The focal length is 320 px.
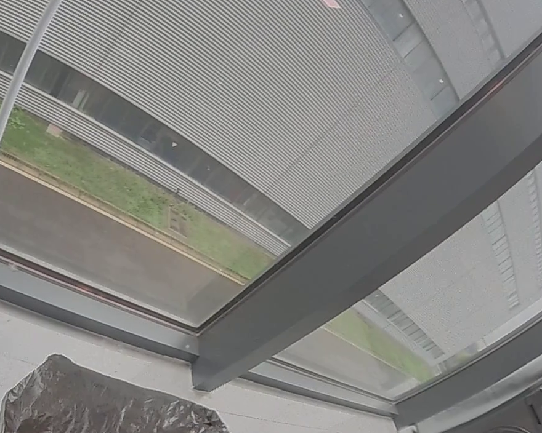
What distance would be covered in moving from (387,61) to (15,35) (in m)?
0.565

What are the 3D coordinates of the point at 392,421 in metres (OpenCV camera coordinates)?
(0.757, 1.109, 1.570)

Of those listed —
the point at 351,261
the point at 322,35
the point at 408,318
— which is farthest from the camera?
the point at 408,318

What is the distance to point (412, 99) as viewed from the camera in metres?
0.583

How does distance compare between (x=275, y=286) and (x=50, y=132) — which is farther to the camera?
(x=275, y=286)

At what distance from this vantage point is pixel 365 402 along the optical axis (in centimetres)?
135.0

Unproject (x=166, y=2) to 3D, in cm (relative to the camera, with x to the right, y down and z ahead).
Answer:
(-12.3, -30.0, 39.5)

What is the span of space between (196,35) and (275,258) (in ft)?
1.567

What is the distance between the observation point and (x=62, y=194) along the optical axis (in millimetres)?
501

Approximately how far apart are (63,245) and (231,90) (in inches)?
17.52

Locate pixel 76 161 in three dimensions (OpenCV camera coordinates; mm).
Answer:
(-318, -107, 478)

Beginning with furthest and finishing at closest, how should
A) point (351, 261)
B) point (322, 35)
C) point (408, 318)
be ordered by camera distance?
point (408, 318) → point (351, 261) → point (322, 35)

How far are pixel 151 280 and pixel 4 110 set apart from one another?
1.522 feet

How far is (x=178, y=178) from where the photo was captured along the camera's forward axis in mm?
554

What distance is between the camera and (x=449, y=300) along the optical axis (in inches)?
43.34

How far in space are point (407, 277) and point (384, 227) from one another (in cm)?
42.9

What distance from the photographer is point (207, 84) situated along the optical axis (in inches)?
18.78

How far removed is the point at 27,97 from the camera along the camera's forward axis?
1.289 ft

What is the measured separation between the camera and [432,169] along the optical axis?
58.3cm

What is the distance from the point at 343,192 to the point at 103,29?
0.508 meters

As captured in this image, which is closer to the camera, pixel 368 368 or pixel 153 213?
pixel 153 213

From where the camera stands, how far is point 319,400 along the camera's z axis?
113.8 centimetres

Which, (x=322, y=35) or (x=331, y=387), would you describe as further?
(x=331, y=387)
